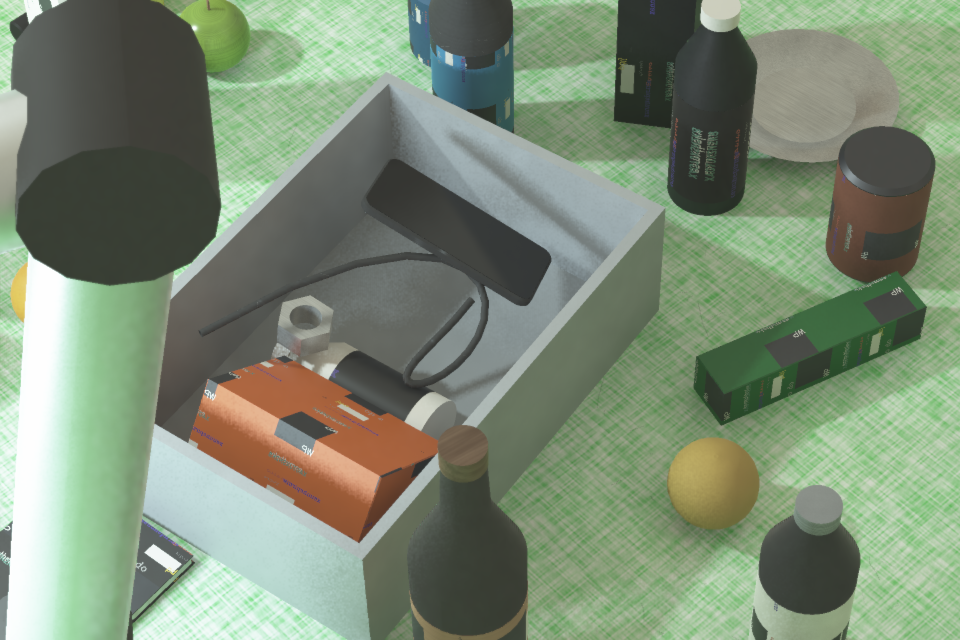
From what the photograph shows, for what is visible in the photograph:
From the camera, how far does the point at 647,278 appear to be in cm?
174.8

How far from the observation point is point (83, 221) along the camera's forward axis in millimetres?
1027

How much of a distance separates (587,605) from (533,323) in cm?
26.1

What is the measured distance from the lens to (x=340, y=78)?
197.6 cm

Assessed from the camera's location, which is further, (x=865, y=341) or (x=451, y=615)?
(x=865, y=341)

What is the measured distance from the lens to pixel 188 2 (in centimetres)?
204.1

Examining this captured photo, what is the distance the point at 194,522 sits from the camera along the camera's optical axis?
5.380ft

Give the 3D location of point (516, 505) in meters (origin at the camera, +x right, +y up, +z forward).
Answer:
(0.027, -0.137, 1.688)

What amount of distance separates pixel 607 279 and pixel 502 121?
26.0 centimetres

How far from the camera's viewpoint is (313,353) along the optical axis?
1.707m

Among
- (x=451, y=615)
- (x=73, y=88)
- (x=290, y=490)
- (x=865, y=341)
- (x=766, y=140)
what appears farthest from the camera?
(x=766, y=140)

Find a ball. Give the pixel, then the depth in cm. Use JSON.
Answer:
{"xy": [713, 483], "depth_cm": 162.3}

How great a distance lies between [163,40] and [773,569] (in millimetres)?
617

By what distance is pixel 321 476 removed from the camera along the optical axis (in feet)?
5.220

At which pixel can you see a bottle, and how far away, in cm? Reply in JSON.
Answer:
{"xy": [712, 113], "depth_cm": 177.5}

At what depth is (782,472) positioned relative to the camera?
1.702 metres

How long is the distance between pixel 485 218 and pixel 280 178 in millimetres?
159

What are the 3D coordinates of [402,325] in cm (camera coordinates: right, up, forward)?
(-6.1, -0.4, 179.5)

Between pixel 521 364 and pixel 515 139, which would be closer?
pixel 521 364
